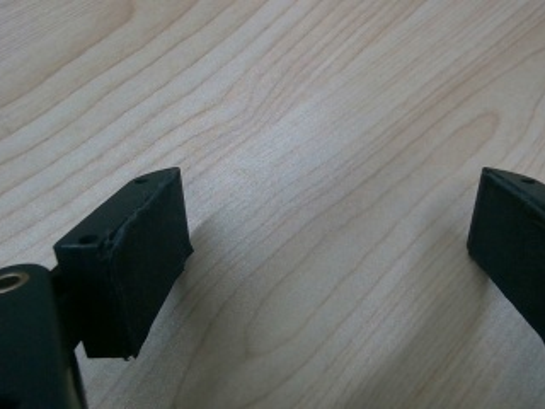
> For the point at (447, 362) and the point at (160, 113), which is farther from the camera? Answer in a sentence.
My answer is the point at (160, 113).
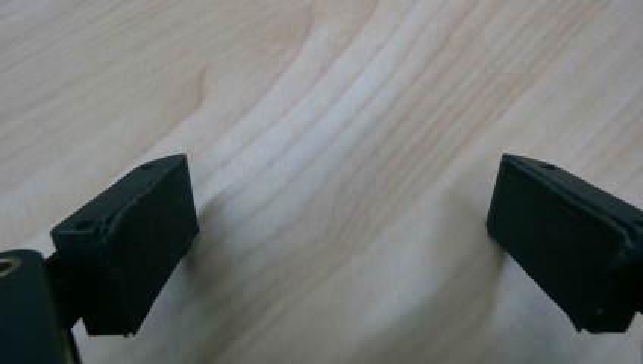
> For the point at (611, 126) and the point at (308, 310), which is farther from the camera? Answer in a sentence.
My answer is the point at (611, 126).
